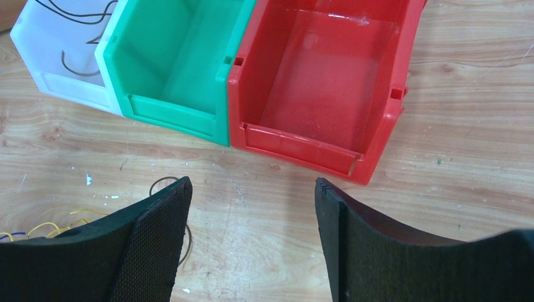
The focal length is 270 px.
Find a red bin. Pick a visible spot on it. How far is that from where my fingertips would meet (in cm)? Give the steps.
Where the fingertips would meet: pixel (253, 185), depth ≈ 14.9 cm
Red bin: pixel (317, 90), depth ≈ 26.7 cm
Ahead = object depth − fingertip depth = 26.7 − 14.9 = 11.8 cm
Right of the fingertips ≈ 5.8 cm
Down from the fingertips ≈ -7.7 cm
Distance = √(ahead² + right² + down²) = √(11.8² + 5.8² + (-7.7)²) = 15.2 cm
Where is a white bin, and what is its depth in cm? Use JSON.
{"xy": [47, 34], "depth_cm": 28.9}
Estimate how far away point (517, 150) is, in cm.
22.1
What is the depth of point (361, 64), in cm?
26.4
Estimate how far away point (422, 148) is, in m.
0.24
